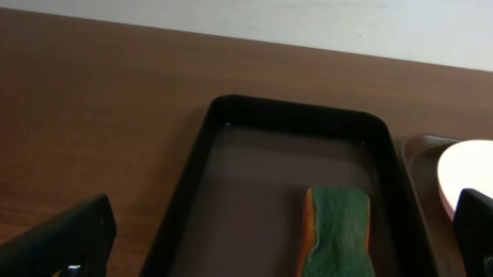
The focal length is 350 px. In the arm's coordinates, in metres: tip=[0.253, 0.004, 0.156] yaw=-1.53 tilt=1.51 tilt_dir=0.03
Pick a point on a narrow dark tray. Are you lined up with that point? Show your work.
Narrow dark tray: at (422, 149)
Where the gripper would land, going straight down: below the image
Offset right in the image ≈ 0.181 m
Offset up in the image ≈ 0.249 m
Image right, in the arm's axes = (cos(yaw), sin(yaw)) = (cos(-1.53), sin(-1.53)) = (0.041, -0.999)
Image up, in the arm's axes = (-sin(yaw), cos(yaw)) = (0.999, 0.041)
Move = offset right × image right + offset up × image up = 0.181 × (0.041, -0.999) + 0.249 × (0.999, 0.041) = (0.256, -0.171) m
New position = tip + move = (0.253, 0.004) + (0.256, -0.171) = (0.509, -0.167) m
Distance to move = √(0.256² + (-0.171)²) = 0.308 m
Lined up (within 0.02 m)? 0.308 ≥ 0.02, so no
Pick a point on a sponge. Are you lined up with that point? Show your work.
Sponge: at (334, 254)
Where the gripper would land, going straight down: below the image
Offset right in the image ≈ 0.053 m
Offset up in the image ≈ 0.086 m
Image right, in the arm's axes = (cos(yaw), sin(yaw)) = (cos(-1.53), sin(-1.53)) = (0.041, -0.999)
Image up, in the arm's axes = (-sin(yaw), cos(yaw)) = (0.999, 0.041)
Move = offset right × image right + offset up × image up = 0.053 × (0.041, -0.999) + 0.086 × (0.999, 0.041) = (0.088, -0.049) m
New position = tip + move = (0.253, 0.004) + (0.088, -0.049) = (0.341, -0.045) m
Distance to move = √(0.088² + (-0.049)²) = 0.101 m
Lined up (within 0.02 m)? 0.101 ≥ 0.02, so no
